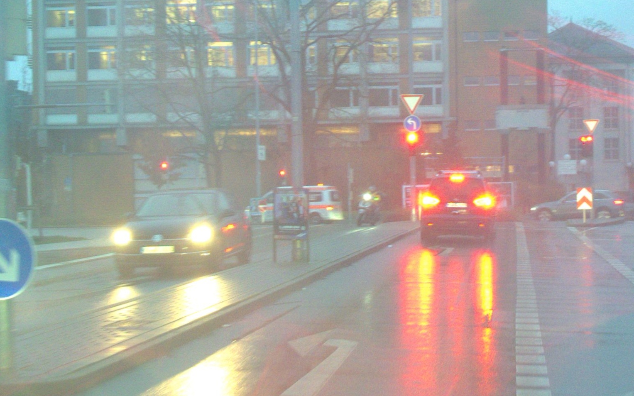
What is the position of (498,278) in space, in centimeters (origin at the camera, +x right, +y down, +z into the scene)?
(647, 285, 5078)

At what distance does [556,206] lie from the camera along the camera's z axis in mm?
50452

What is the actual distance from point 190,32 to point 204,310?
2.04 meters

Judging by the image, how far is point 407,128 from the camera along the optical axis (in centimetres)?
5129

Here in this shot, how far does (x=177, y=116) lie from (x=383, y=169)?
1616 inches

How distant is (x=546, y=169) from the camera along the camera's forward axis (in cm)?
5054

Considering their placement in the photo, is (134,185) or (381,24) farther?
(381,24)

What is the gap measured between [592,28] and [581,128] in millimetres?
3514

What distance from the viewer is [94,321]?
1044cm

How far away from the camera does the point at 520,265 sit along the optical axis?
50.6 meters

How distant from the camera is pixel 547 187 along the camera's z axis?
50.5 meters

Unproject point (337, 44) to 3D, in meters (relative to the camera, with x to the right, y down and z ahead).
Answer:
(0.75, -5.50, 51.18)

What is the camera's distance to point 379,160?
168 ft

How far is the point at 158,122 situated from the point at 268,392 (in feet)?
7.02

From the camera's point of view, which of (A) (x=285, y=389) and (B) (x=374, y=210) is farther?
(B) (x=374, y=210)

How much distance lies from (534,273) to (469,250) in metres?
2.44

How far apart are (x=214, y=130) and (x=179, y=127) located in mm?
261

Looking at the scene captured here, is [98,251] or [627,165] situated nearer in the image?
[98,251]

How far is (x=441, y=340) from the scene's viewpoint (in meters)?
51.0

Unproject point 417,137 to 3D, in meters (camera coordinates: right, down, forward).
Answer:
(3.62, -2.17, 51.23)

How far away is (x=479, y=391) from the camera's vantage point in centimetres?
5032
